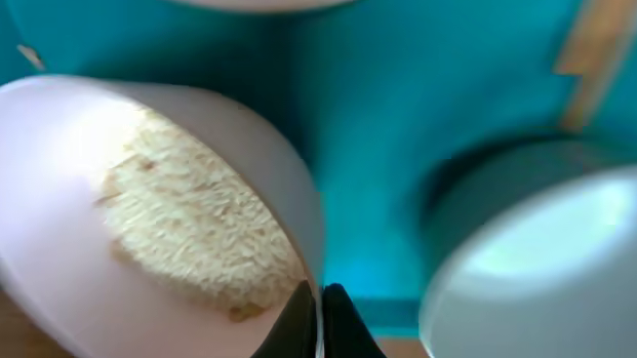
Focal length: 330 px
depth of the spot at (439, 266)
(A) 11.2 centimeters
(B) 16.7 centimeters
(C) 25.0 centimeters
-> A
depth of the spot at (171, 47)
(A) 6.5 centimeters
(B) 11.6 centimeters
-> B
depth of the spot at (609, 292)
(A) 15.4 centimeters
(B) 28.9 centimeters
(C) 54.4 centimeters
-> A
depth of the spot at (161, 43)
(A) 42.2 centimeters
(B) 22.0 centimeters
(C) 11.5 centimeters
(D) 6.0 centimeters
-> C
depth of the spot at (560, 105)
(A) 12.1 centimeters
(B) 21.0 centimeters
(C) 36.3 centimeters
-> A
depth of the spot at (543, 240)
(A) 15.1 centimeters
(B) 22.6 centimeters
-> A
